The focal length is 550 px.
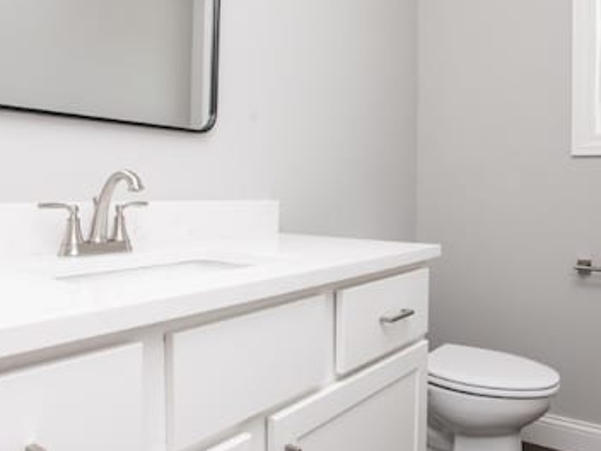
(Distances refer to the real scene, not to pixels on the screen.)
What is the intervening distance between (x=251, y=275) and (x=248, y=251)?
0.38 m

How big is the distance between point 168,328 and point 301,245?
0.65 meters

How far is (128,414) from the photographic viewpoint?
706 millimetres

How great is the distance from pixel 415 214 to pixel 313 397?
151 centimetres

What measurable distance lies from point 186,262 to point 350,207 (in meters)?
0.90

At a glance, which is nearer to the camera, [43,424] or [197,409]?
[43,424]

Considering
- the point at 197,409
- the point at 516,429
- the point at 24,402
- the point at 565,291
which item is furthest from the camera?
the point at 565,291

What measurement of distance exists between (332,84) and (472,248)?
0.93m

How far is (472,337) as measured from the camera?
2.27 m

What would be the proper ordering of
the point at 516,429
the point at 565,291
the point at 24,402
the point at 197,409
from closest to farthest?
the point at 24,402, the point at 197,409, the point at 516,429, the point at 565,291

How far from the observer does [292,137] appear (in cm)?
172

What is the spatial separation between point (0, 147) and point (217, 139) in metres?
0.53

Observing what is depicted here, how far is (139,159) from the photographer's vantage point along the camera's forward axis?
133cm

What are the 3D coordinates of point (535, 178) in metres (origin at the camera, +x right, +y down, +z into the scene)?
(0.93, -0.19, 2.08)

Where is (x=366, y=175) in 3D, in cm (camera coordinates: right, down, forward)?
(26, -19, 206)

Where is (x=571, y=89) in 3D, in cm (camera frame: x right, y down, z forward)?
(103, -52, 197)

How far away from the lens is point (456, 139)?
89.5 inches

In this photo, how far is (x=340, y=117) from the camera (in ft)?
6.29

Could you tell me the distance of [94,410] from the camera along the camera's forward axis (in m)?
0.67

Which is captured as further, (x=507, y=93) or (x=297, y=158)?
(x=507, y=93)

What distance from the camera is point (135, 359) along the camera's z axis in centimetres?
70

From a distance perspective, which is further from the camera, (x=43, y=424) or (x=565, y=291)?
(x=565, y=291)

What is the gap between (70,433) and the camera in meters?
0.65
